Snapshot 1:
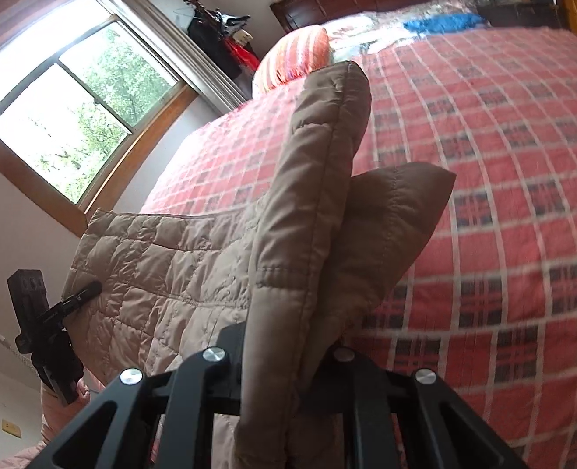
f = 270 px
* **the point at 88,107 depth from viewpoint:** 123.5 cm.
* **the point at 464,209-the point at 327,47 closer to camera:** The point at 464,209.
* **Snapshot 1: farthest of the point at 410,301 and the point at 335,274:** The point at 410,301.
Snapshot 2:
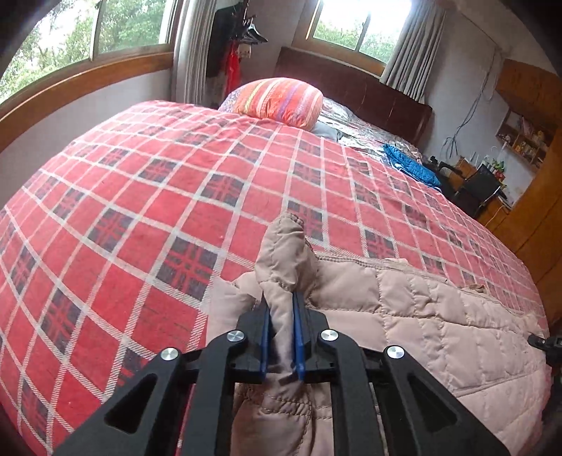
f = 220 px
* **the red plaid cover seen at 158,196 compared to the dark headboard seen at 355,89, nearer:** The red plaid cover.
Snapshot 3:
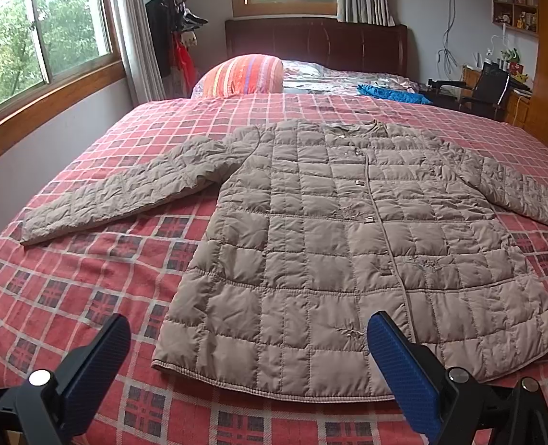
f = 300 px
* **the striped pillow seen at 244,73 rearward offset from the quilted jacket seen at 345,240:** 113.7 cm.
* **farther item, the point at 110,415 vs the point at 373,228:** The point at 373,228.
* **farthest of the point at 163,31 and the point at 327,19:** The point at 327,19.
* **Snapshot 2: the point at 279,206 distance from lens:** 22.0 cm.
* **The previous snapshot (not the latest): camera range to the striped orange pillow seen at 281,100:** 91.9 cm.
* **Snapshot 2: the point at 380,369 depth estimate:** 6.1 cm.
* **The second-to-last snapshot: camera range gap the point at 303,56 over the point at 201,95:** 26.9 cm.
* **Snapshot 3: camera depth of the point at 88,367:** 6.9 cm.
